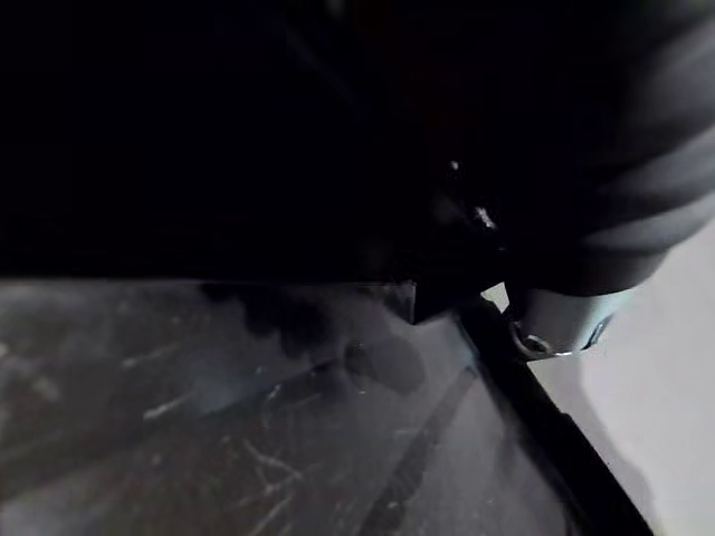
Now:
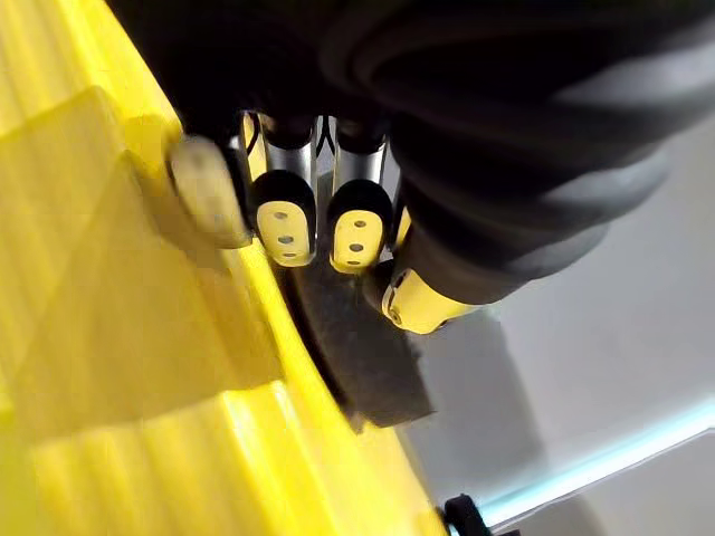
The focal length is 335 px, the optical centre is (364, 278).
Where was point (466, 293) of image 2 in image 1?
on the gripper
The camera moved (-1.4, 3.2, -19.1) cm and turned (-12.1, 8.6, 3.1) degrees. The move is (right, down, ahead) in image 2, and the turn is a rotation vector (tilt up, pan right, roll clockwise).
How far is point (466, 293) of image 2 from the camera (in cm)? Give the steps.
Same point in image 1: it moves with the camera, so can't triangulate
Estimated depth ~ 8.4 cm
